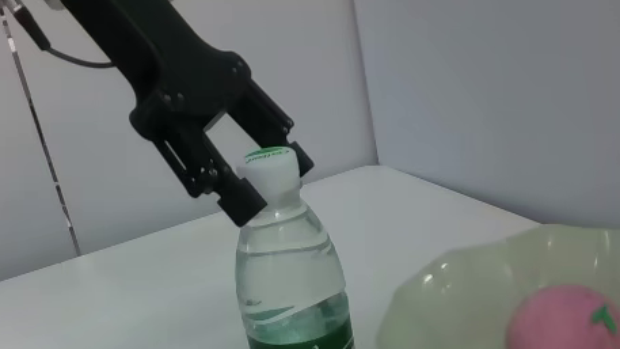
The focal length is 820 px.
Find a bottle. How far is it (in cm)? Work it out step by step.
Position in the image: (301, 346)
Endpoints: (240, 316), (346, 293)
Span in the image = sqrt((346 - 240)^2 + (316 - 293)^2) = 108 px
Real span ≈ 5.9 cm
Distance = focal length * real span / span in the image = 820 * 5.9 / 108 = 44.8 cm
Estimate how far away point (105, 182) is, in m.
0.888
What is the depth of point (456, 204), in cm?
79.3
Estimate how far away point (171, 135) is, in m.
0.417
